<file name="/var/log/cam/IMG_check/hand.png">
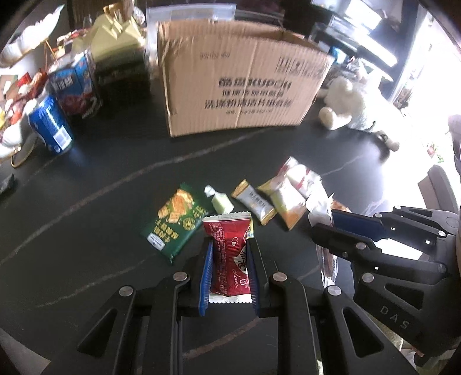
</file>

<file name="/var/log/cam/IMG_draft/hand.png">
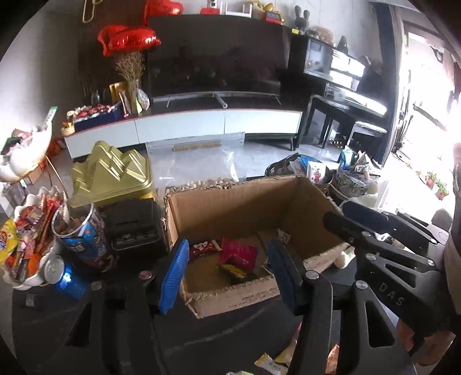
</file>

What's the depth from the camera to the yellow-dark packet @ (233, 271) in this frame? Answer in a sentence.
It's about 30.1cm away.
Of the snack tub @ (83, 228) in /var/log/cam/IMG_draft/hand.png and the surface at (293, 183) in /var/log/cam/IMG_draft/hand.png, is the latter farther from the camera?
Yep.
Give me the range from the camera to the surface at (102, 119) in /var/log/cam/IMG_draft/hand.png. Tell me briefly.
About 92.9cm from the camera.
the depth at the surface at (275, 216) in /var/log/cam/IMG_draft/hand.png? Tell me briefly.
34.9cm, roughly.
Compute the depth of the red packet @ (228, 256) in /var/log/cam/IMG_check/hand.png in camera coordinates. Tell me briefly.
11.2cm from the camera.
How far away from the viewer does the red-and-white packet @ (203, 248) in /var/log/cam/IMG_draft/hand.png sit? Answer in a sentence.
The camera is 31.8cm from the red-and-white packet @ (203, 248) in /var/log/cam/IMG_draft/hand.png.
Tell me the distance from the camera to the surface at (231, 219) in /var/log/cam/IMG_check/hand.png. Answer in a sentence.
The surface at (231, 219) in /var/log/cam/IMG_check/hand.png sits about 12.2cm away.
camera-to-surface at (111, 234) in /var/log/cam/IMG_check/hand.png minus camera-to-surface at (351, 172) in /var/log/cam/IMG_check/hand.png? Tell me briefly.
-10.6cm.
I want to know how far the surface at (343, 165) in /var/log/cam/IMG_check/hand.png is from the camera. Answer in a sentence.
The depth is 29.2cm.
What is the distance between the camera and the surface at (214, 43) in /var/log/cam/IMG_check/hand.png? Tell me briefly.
Roughly 14.4cm.
